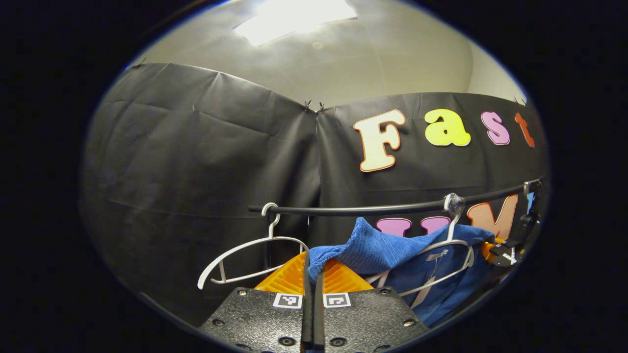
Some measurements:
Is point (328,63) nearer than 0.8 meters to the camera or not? no
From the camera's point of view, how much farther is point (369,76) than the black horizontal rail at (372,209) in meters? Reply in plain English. 1.135 meters.
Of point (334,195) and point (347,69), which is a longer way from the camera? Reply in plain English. Probably point (347,69).
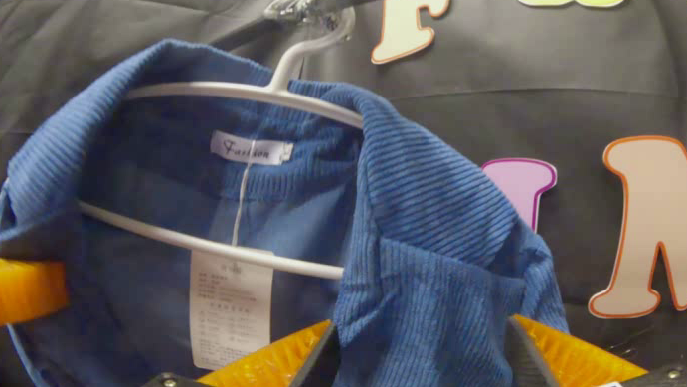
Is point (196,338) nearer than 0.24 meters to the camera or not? yes
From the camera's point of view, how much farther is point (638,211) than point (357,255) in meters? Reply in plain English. 0.139 meters.
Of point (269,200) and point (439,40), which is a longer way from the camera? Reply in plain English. Probably point (439,40).
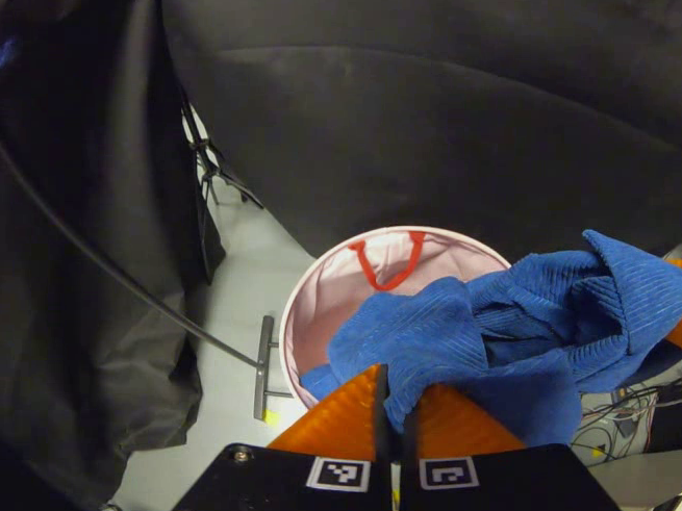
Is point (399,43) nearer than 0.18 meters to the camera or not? no
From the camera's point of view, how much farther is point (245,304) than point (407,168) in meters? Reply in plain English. 0.338 meters.
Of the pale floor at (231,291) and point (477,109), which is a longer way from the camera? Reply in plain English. Probably the pale floor at (231,291).
